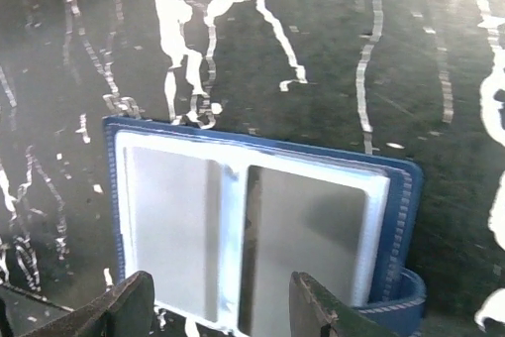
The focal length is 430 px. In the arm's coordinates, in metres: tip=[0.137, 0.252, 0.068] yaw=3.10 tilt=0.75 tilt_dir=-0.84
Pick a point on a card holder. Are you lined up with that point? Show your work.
Card holder: at (244, 208)
Where the gripper would land if lowered straight down: (278, 239)
Error right in the picture: about -0.017 m
Error up in the picture: about 0.011 m
Picture right, in the arm's axes = (cos(yaw), sin(yaw)) = (cos(3.10), sin(3.10)) = (-0.999, 0.042)
Picture up, in the arm's axes = (-sin(yaw), cos(yaw)) = (-0.042, -0.999)
Move = error right * picture right + error up * picture up = -0.017 * (-0.999, 0.042) + 0.011 * (-0.042, -0.999) = (0.017, -0.012) m
New position = tip + move = (0.137, 0.252) + (0.017, -0.012) = (0.154, 0.240) m
Distance to move = sqrt(0.017^2 + (-0.012)^2) = 0.021 m
Lined up (within 0.02 m)? 0.021 >= 0.02, so no
